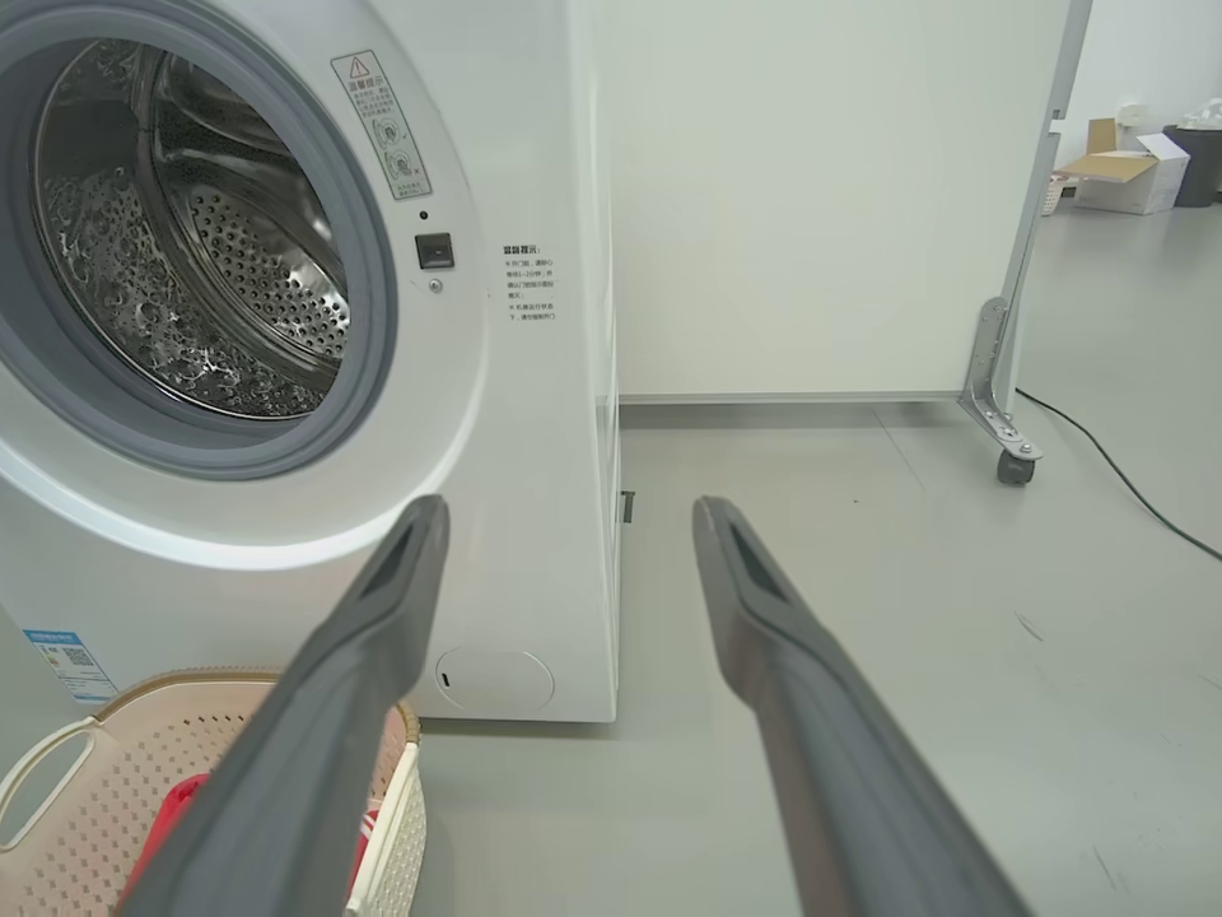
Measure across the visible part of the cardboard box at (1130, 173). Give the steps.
Real size ≈ 35.2 cm
Endpoints: (1080, 158), (1177, 187)
Size in pixels = √((1177 - 1080)² + (187 - 158)²) = 101 px
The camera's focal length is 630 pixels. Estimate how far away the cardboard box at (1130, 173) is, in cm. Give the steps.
Depth = focal length × real size / size in pixels = 630 × 35.2 / 101 = 219.6 cm
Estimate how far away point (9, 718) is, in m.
0.669
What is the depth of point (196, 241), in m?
0.727
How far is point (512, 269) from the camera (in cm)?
35.9
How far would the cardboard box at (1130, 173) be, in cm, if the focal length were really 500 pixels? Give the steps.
Depth = focal length × real size / size in pixels = 500 × 35.2 / 101 = 174.3 cm
